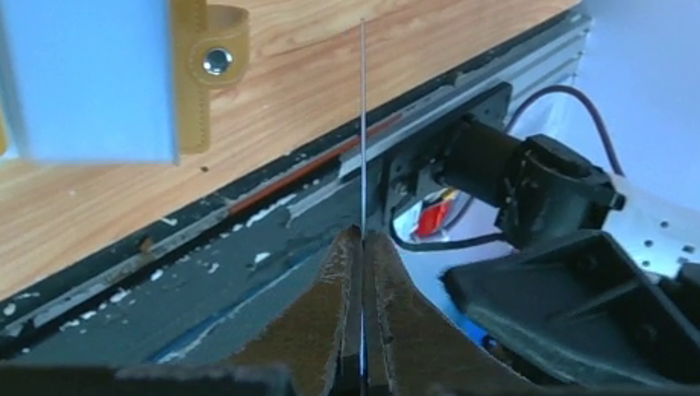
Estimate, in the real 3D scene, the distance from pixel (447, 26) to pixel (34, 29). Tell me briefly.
Around 336 millimeters.
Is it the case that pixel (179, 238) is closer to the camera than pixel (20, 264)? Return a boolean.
false
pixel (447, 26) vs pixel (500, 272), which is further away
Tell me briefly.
pixel (447, 26)
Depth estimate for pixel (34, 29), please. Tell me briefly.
The depth is 217 millimeters.
